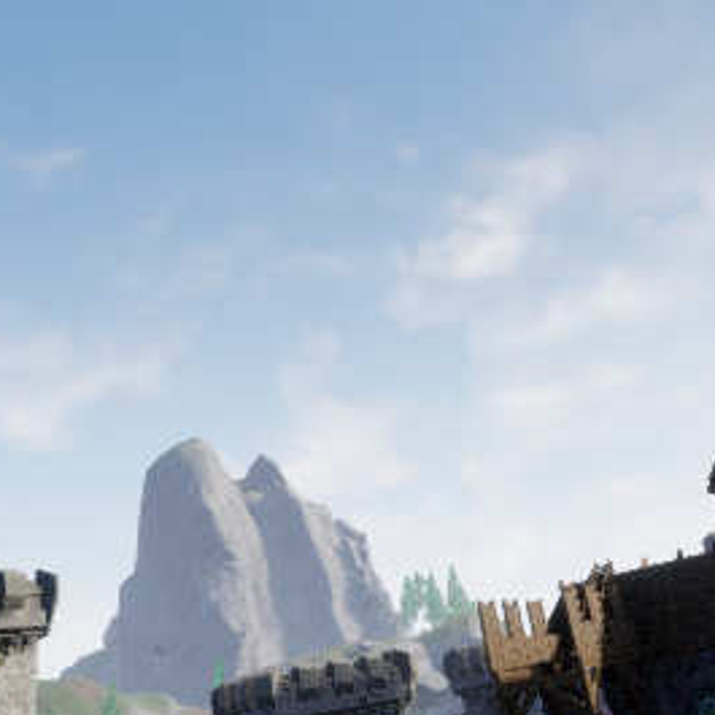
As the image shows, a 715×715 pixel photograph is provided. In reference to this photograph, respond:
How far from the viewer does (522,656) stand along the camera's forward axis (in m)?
32.6

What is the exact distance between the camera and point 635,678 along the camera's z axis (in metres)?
32.1

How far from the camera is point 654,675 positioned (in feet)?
111

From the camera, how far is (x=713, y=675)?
3313cm

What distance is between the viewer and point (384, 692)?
64030mm

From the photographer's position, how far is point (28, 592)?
52549 millimetres

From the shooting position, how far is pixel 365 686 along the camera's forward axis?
6362 centimetres

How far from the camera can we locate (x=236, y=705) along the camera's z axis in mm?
64577
